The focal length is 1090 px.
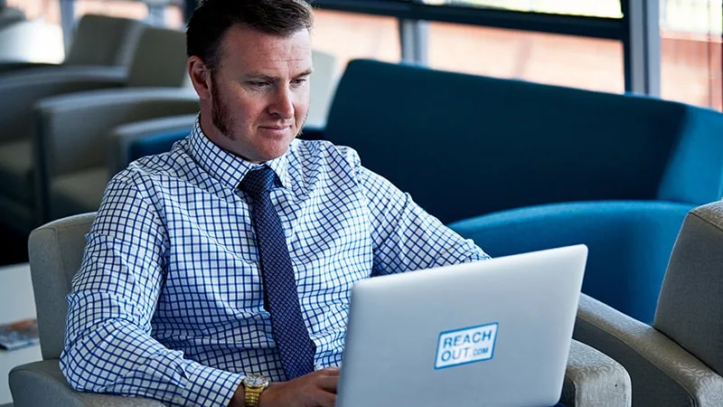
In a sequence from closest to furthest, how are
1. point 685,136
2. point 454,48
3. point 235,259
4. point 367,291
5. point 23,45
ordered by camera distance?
point 367,291 → point 235,259 → point 685,136 → point 454,48 → point 23,45

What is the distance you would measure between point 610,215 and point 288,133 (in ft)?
3.60

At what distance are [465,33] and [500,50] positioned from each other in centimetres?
19

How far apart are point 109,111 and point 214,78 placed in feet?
9.50

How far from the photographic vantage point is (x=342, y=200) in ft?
7.24

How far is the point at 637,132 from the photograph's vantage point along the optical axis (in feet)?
9.64

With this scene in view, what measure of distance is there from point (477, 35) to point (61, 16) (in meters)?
4.85

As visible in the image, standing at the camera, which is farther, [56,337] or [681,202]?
[681,202]

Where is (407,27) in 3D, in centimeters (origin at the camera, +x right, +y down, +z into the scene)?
(21, -82, 506)

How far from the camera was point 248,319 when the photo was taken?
6.73ft

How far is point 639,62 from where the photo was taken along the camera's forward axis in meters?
3.75

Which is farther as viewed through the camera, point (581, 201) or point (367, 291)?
point (581, 201)

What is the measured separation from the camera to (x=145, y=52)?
208 inches

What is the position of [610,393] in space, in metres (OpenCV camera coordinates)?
(0.44, 0.33, 1.91)

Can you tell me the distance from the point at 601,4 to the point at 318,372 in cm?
256

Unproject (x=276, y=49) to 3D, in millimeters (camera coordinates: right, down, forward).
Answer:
(-156, -284, 2008)

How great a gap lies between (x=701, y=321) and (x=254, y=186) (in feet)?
3.00

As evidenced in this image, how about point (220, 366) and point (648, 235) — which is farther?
point (648, 235)

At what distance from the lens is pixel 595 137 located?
3047mm

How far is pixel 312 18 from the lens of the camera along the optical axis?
2.11 meters

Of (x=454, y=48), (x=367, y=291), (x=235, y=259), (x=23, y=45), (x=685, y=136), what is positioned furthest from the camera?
(x=23, y=45)

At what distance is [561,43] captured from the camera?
429 cm

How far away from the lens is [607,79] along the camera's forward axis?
420 centimetres
